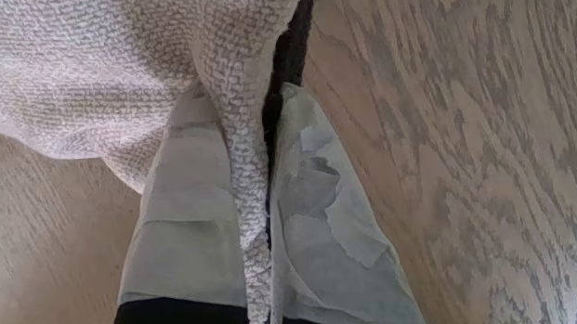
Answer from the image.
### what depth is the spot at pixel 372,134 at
34.5 centimeters.

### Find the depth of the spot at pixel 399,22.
30.5 centimeters.

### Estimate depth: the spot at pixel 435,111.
32.6 centimeters.

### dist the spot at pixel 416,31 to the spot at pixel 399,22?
0.9 centimeters.

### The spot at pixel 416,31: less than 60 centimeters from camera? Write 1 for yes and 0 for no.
1

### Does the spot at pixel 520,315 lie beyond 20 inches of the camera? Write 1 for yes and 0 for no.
0

